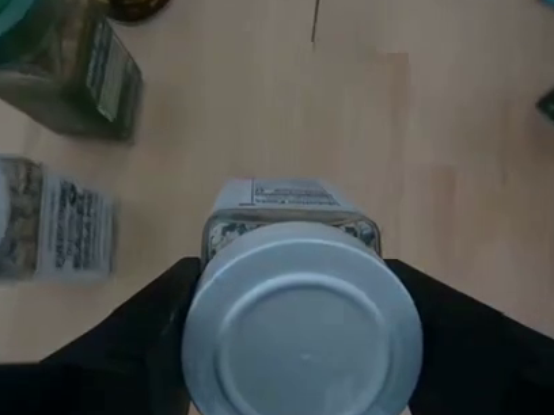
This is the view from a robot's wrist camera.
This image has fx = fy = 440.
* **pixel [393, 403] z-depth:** 81 millimeters.
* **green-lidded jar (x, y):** [0, 10]
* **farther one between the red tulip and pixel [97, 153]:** Not in this picture.
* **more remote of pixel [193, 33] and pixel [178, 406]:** Pixel [193, 33].
